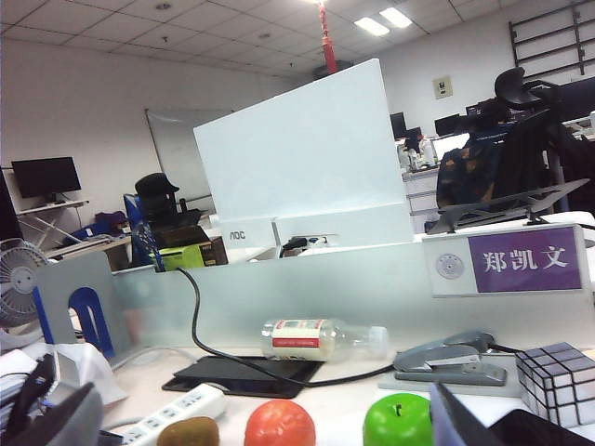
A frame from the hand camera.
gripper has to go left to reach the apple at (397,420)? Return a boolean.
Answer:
False
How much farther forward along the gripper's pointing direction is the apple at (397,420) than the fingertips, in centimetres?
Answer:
Roughly 16.8 centimetres ahead of the tips.
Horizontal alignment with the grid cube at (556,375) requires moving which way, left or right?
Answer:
right
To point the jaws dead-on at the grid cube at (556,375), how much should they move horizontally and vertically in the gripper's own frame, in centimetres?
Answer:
It's 24.7 centimetres to the right and 25.6 centimetres down in the gripper's frame.
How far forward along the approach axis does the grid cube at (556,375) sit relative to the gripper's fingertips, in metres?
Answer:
Roughly 0.212 metres ahead of the tips.
